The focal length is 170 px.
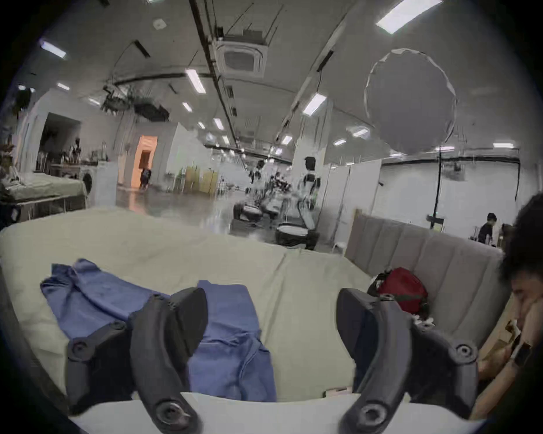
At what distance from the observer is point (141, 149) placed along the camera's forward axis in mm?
5567

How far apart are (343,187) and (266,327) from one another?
11.626ft

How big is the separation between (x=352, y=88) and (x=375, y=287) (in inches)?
246.27

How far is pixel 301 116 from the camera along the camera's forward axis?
598.9cm

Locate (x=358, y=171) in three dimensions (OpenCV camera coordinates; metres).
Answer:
(1.707, -0.898, 2.887)

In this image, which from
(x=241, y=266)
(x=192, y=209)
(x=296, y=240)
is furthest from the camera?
(x=192, y=209)

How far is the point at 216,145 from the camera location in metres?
7.638

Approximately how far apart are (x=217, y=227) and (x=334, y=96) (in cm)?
613.2

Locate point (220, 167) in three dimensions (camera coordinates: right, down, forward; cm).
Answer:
(-255.1, -248.7, 782.0)

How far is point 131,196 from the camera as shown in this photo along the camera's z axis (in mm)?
3817

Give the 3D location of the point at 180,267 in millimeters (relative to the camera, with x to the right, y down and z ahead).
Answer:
(-338, 186, 533)

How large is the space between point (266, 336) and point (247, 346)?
64 mm

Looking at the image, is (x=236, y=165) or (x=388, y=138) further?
(x=236, y=165)

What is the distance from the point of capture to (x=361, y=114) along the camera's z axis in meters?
5.381

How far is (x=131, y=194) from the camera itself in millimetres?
4178

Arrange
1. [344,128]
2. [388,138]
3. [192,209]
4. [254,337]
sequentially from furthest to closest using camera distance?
[344,128]
[192,209]
[388,138]
[254,337]

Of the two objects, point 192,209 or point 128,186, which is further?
point 128,186

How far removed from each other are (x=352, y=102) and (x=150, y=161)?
868.7 centimetres

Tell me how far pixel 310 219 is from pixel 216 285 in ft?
7.753

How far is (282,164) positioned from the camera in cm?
834.0

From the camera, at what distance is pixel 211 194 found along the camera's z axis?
753.6 centimetres

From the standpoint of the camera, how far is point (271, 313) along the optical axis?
42.6cm

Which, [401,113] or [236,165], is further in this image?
[236,165]
